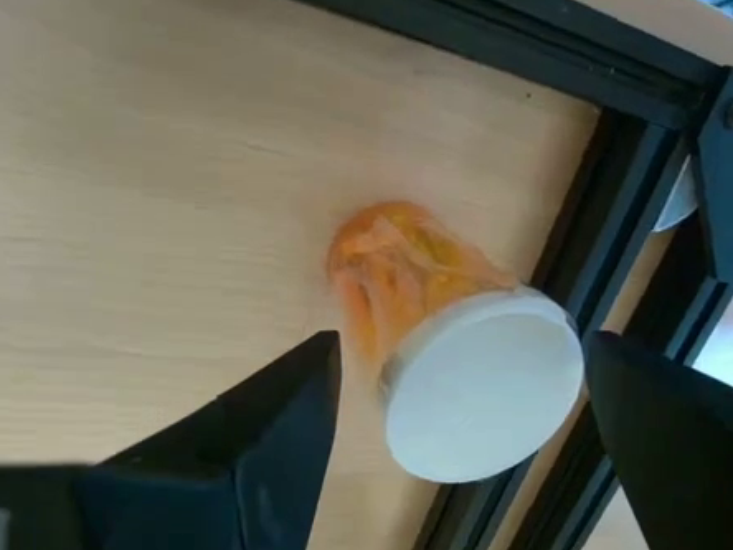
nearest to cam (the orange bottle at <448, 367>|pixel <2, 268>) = orange bottle at <448, 367>
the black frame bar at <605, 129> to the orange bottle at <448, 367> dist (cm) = 10.3
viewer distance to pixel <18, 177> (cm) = 12.2
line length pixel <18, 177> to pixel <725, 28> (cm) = 19.6
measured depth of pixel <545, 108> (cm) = 15.1
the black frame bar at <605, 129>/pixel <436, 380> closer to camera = pixel <436, 380>
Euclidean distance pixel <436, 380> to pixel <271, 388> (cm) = 3.1
